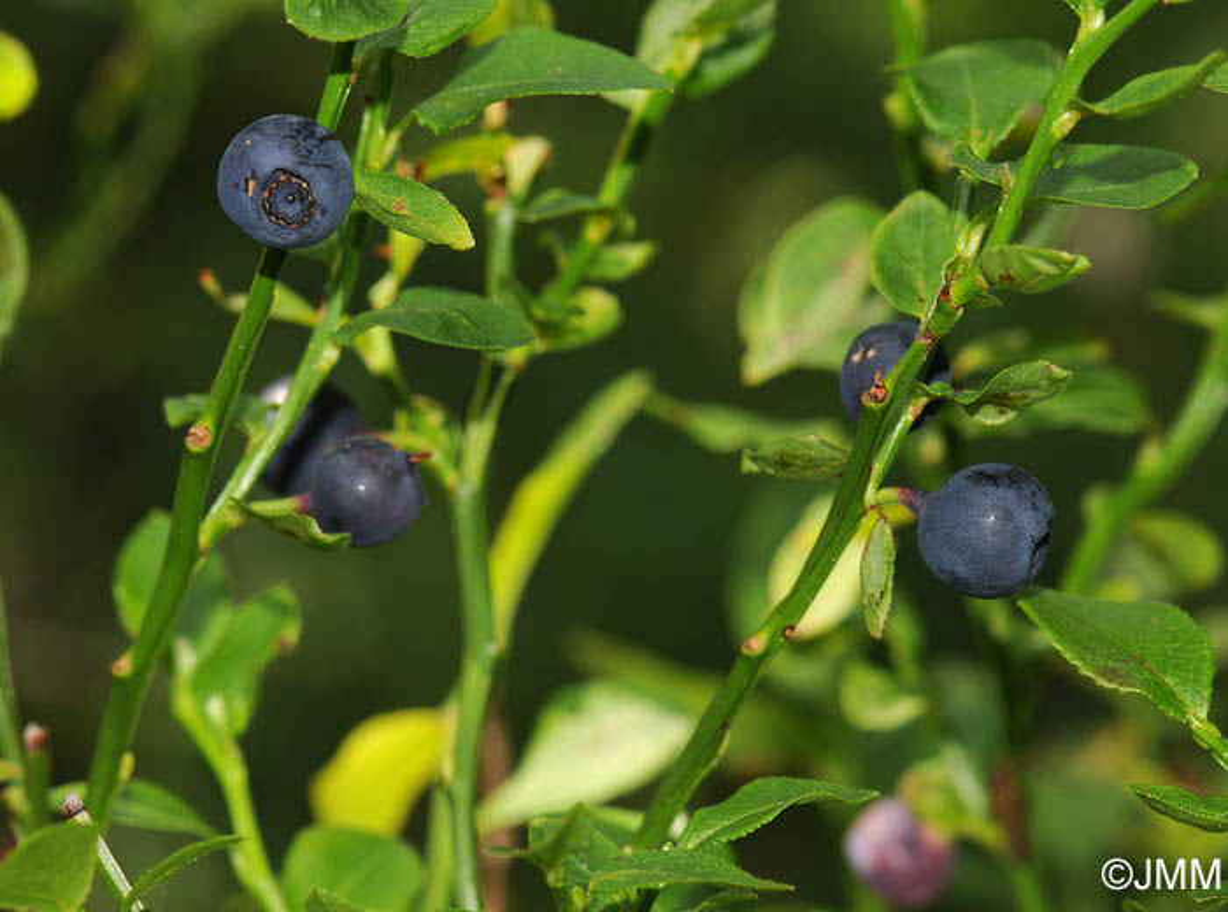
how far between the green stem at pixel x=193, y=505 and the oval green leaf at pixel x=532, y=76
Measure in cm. About 3.0 cm.
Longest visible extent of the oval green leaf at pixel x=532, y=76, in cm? About 1.4 cm.
